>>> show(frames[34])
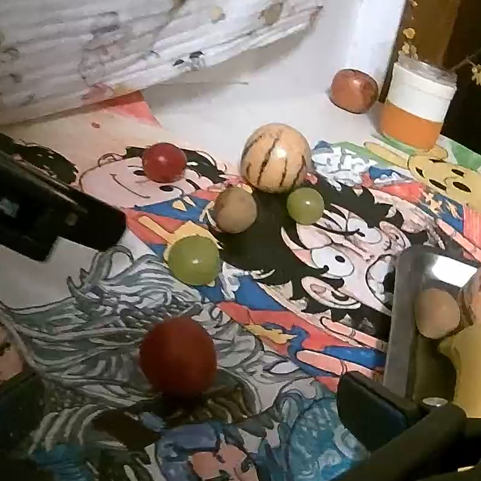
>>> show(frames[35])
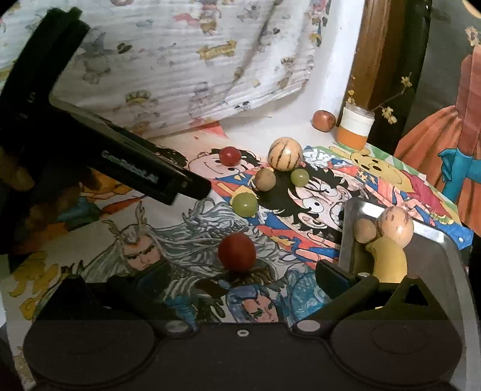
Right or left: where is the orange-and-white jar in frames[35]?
right
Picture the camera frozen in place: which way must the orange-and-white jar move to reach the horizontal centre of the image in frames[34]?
left
